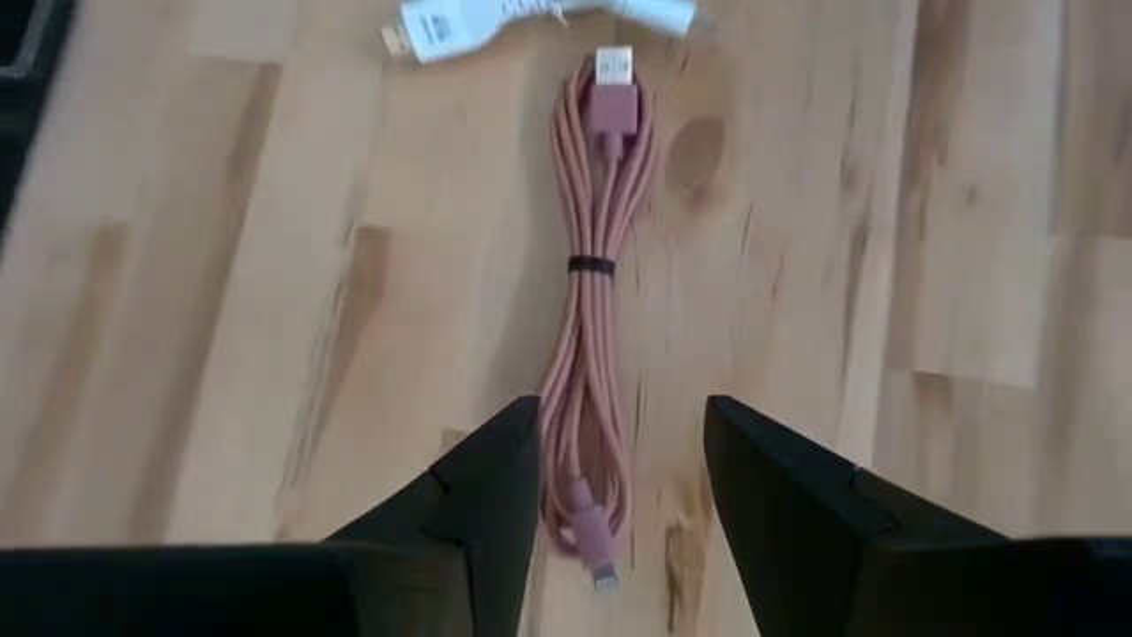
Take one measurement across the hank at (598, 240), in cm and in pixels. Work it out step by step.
True size ≈ 15.9 cm
Edges: (584, 566), (607, 46)
Size in the image = √((607 − 584)² + (566 − 46)²) = 521 px
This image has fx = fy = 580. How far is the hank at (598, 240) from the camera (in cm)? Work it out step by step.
Depth = focal length × true size ÷ size in the image = 580 × 15.9 ÷ 521 = 17.7 cm
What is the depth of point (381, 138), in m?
0.20
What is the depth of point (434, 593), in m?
0.05
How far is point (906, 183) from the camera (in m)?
0.18
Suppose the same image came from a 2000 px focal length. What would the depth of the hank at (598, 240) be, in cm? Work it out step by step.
Depth = focal length × true size ÷ size in the image = 2000 × 15.9 ÷ 521 = 61.0 cm
